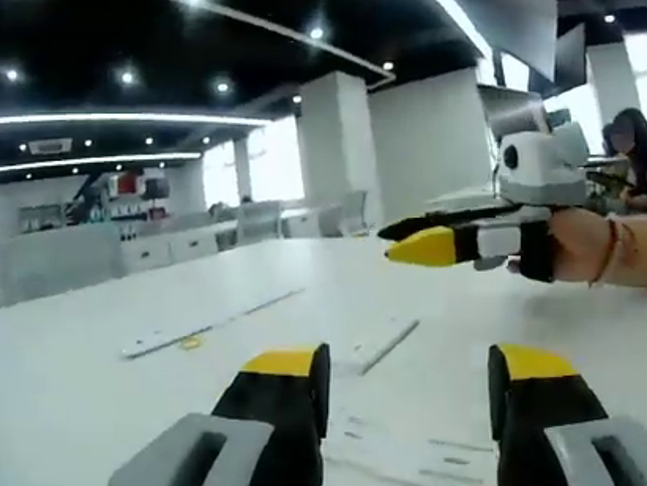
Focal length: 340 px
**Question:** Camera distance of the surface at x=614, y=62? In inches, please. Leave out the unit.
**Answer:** 111.8

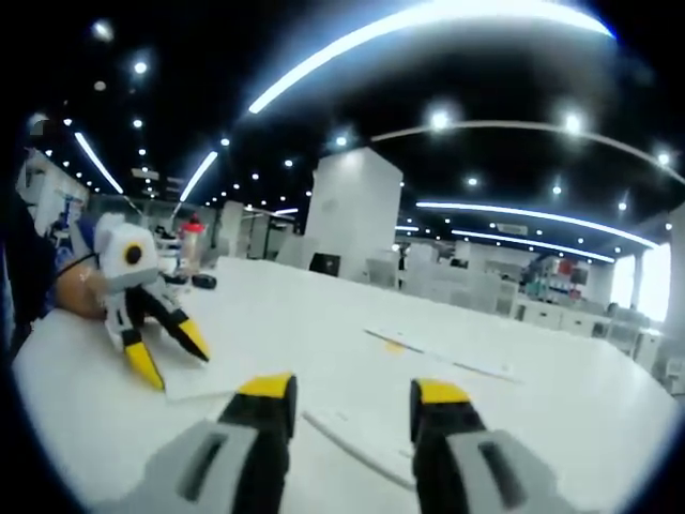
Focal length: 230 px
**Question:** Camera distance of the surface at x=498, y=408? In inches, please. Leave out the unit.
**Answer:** 6.9

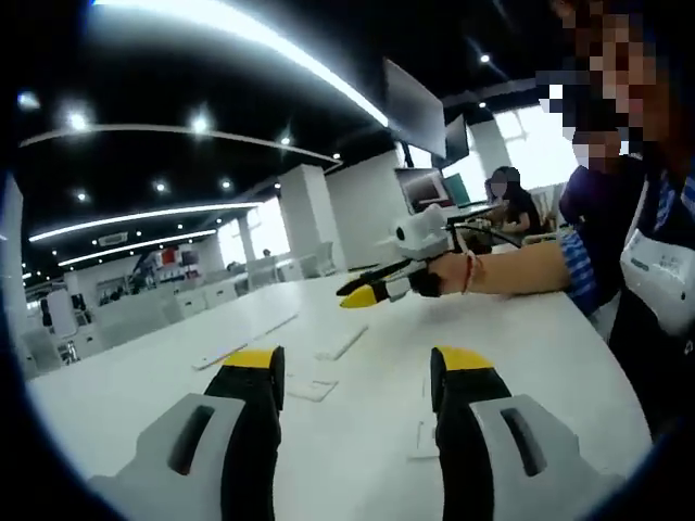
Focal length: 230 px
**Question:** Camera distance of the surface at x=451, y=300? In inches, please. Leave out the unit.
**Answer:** 16.0

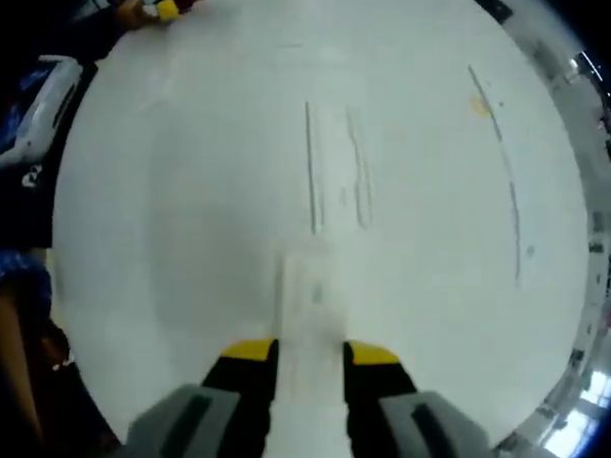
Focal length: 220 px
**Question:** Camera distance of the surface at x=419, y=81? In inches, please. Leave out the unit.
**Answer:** 6.4

